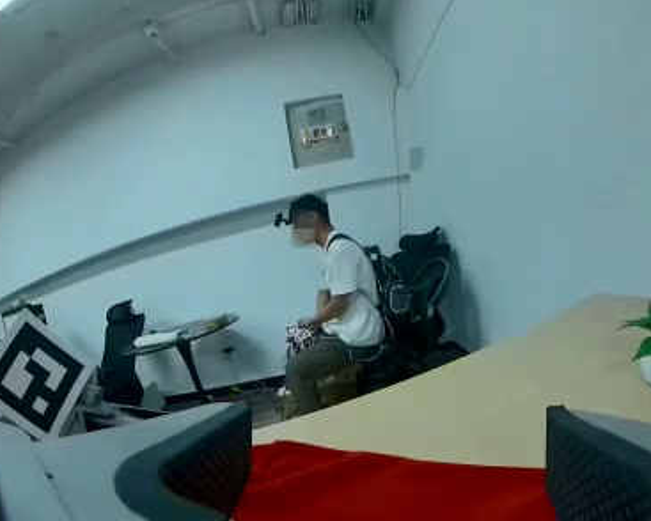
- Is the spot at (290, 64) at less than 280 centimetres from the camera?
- Yes
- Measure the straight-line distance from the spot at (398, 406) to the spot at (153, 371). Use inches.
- They're about 100.3 inches apart.
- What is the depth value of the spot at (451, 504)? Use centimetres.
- It's roughly 14.3 centimetres from the lens.
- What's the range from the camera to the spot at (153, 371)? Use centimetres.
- Roughly 213.6 centimetres.
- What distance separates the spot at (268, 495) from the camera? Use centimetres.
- I'd estimate 20.7 centimetres.
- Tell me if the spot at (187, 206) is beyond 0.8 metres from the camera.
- Yes
